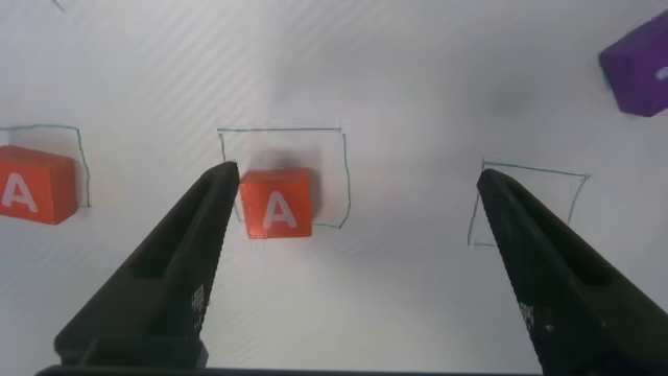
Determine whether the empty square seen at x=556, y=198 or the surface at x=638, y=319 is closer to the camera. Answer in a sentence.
In the comparison between the empty square seen at x=556, y=198 and the surface at x=638, y=319, the closer to the camera is the surface at x=638, y=319.
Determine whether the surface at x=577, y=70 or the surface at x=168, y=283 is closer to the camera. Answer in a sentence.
In the comparison between the surface at x=577, y=70 and the surface at x=168, y=283, the closer to the camera is the surface at x=168, y=283.
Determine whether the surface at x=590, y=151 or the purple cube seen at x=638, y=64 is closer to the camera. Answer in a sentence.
In the comparison between the surface at x=590, y=151 and the purple cube seen at x=638, y=64, the closer to the camera is the purple cube seen at x=638, y=64.
